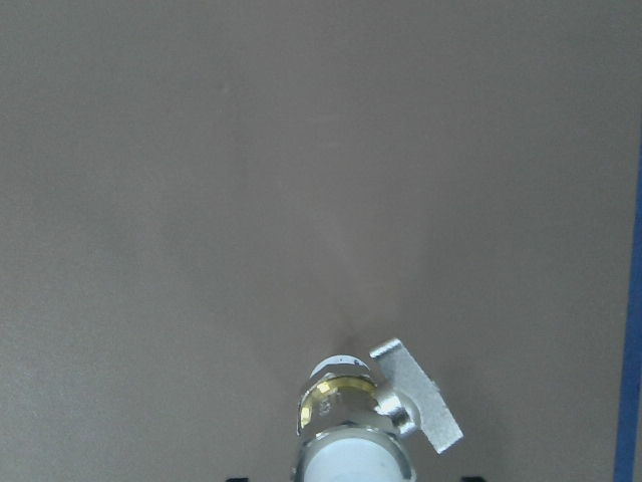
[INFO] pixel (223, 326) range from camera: 0.229 meters
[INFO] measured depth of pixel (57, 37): 0.211 meters
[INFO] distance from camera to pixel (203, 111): 0.215 meters
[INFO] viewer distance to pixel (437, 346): 0.231 meters
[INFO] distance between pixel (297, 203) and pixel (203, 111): 0.060 meters
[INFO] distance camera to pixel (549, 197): 0.221 meters
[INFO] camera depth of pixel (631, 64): 0.212 meters
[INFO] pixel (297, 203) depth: 0.221 meters
